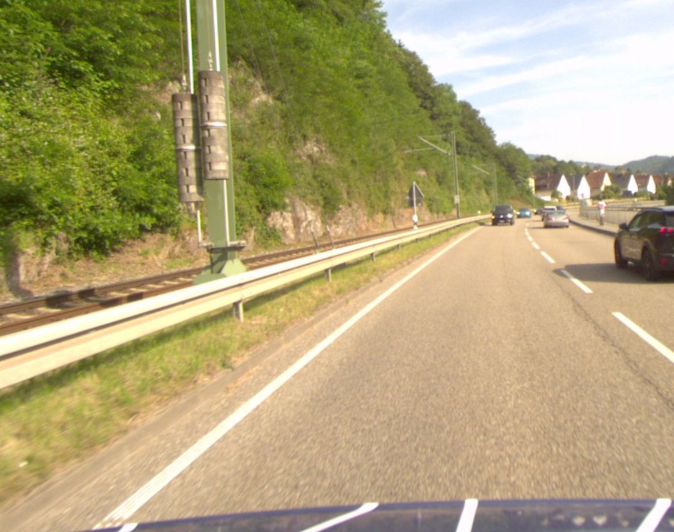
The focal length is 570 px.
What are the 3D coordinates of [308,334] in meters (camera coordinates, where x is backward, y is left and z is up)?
(-8.06, 0.28, -0.90)

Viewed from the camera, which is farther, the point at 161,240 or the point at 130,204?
the point at 161,240

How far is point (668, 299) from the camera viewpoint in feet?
29.4

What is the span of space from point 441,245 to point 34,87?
595 inches

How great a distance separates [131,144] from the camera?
68.9 feet

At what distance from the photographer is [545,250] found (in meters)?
20.5

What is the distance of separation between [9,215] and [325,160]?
2276cm

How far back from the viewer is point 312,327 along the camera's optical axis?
8367 mm

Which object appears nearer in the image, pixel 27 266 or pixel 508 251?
pixel 27 266

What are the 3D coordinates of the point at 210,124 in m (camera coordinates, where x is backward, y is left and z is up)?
(-8.64, 1.68, 2.04)

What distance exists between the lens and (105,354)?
5.13m

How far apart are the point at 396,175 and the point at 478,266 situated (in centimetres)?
3492

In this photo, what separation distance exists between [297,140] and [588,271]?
25356mm

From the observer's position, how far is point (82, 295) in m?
13.9

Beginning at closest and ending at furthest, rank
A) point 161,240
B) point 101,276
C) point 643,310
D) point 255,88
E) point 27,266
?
point 643,310 → point 27,266 → point 101,276 → point 161,240 → point 255,88

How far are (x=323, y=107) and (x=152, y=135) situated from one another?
20.5 metres

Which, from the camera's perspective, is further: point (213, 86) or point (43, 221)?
point (43, 221)

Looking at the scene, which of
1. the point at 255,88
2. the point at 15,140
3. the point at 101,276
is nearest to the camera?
the point at 15,140

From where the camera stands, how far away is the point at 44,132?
685 inches

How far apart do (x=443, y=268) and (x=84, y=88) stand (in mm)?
12708

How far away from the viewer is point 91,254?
1837cm

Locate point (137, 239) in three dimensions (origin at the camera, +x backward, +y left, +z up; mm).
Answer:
(-19826, 5892, 923)

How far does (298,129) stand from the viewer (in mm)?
35567
